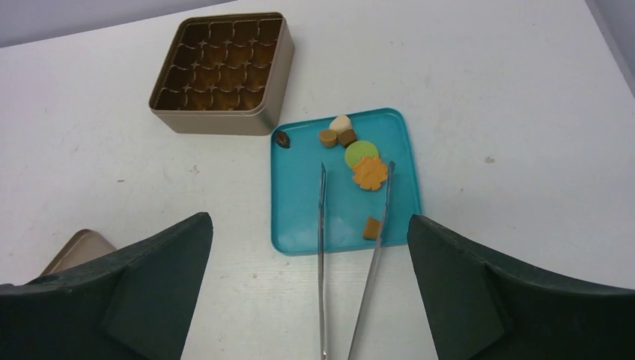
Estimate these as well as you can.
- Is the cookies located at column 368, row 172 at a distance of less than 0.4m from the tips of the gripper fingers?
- yes
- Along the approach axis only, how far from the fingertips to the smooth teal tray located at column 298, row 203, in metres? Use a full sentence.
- The gripper's remaining advance to be level with the smooth teal tray located at column 298, row 203 is 0.167m.
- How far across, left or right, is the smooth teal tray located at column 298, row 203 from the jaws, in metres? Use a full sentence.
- The side-to-side move that centers the gripper on the smooth teal tray located at column 298, row 203 is 0.018m to the left.
